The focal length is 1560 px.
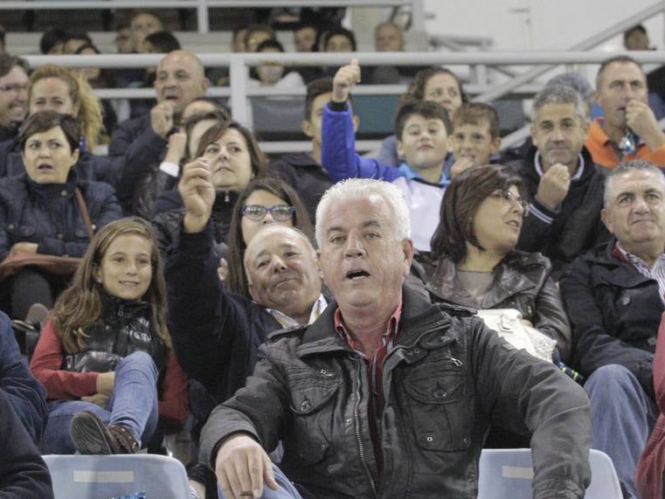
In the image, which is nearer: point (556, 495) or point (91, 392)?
point (556, 495)

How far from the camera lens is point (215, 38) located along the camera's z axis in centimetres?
982

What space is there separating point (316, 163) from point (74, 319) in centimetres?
151

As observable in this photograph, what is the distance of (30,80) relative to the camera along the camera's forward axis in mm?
6013

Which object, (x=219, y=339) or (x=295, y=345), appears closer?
(x=295, y=345)

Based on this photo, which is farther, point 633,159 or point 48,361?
point 633,159

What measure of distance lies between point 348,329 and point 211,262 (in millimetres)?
713

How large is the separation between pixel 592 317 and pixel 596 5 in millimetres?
7223

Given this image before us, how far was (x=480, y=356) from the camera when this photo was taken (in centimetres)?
323

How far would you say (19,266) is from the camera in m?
5.11

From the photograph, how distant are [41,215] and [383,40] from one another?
155 inches

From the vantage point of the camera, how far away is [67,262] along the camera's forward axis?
511cm

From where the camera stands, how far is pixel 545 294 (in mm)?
4664

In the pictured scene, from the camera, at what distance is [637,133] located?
20.0 feet

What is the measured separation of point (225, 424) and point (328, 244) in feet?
1.64

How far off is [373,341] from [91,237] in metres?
2.21

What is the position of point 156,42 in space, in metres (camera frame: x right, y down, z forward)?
(-0.91, -1.07, 8.06)

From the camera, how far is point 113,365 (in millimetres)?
4358

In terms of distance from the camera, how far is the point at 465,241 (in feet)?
15.5

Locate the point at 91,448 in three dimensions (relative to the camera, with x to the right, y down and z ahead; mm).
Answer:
(-579, 478, 3751)

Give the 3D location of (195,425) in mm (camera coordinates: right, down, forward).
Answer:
(-385, 492, 4388)

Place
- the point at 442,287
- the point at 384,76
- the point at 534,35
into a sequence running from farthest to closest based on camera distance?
1. the point at 534,35
2. the point at 384,76
3. the point at 442,287

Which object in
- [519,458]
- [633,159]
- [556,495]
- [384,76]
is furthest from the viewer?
[384,76]
